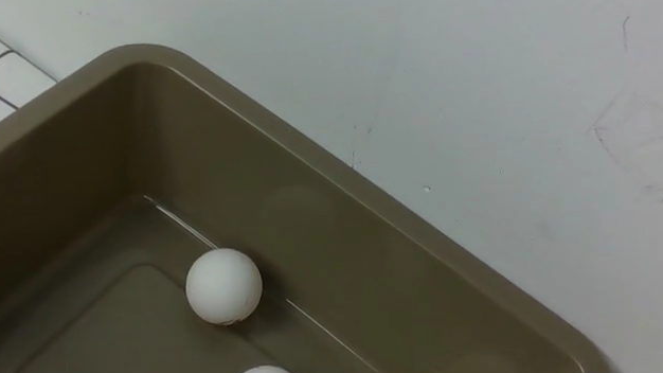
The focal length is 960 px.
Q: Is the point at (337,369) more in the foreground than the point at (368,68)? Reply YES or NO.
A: NO
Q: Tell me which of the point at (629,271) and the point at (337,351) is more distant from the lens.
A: point at (337,351)
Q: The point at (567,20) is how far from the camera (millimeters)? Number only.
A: 369
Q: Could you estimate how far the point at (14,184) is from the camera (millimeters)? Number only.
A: 469
